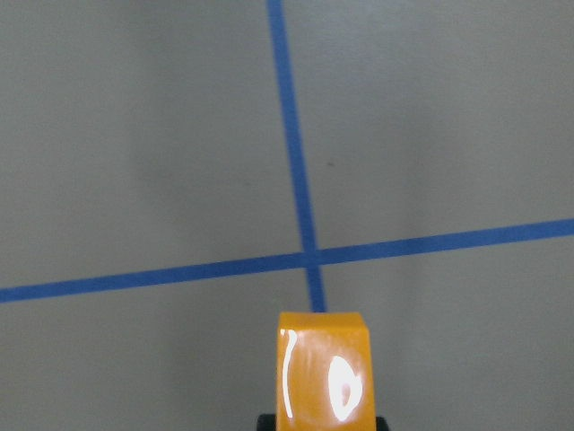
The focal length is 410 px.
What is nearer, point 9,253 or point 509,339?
point 509,339

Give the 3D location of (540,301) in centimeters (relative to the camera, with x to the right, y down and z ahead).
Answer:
(15.2, 5.3, 25.0)

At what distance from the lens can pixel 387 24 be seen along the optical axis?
252mm

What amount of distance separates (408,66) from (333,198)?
9.2 cm

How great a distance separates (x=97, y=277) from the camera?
10.91 inches

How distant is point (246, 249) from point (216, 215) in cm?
2.9

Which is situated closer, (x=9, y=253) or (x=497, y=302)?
(x=497, y=302)

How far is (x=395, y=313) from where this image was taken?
0.259 meters

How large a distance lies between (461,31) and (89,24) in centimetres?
23.5

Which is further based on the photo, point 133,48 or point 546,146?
point 133,48

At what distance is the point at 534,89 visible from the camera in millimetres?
245

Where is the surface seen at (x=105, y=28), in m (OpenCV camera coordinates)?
(-0.119, -0.121, 0.269)

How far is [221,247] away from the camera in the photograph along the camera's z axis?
0.268 meters

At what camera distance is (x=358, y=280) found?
260 millimetres

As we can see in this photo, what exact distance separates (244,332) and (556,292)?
19.3 centimetres

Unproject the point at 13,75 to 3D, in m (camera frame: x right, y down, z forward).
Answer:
(-0.185, -0.093, 0.277)

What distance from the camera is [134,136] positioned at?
27.0cm

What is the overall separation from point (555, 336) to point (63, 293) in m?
0.316

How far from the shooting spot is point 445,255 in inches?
10.02

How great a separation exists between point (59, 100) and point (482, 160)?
0.895 feet

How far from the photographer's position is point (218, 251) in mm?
268
